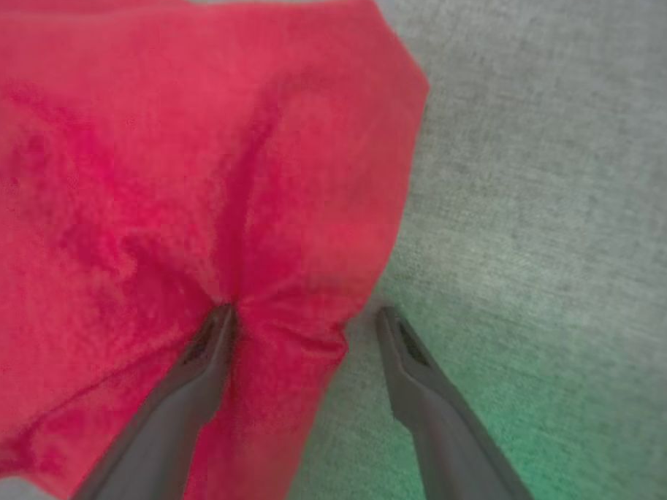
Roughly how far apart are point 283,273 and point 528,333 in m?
0.06

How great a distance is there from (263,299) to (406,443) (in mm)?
52

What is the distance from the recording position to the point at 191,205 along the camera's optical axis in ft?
0.31

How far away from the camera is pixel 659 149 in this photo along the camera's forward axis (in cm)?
9.2

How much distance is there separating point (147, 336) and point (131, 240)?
2.8 cm

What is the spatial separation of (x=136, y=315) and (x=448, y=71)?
111 mm

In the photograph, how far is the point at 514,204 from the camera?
9.4cm

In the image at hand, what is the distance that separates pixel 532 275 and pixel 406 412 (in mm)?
45

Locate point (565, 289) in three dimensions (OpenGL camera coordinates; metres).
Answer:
(0.056, -0.010, -0.091)

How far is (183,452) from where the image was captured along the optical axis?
0.218 ft

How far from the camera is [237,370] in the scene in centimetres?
9.4

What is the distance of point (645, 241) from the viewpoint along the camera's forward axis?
90 mm

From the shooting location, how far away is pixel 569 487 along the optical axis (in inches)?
3.44

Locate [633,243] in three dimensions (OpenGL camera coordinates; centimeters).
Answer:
(7.1, 0.2, -9.1)

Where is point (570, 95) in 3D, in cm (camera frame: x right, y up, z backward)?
(6.0, 3.9, -9.6)

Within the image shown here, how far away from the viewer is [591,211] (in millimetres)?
92

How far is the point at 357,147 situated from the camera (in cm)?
9.1

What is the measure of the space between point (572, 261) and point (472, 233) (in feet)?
0.08
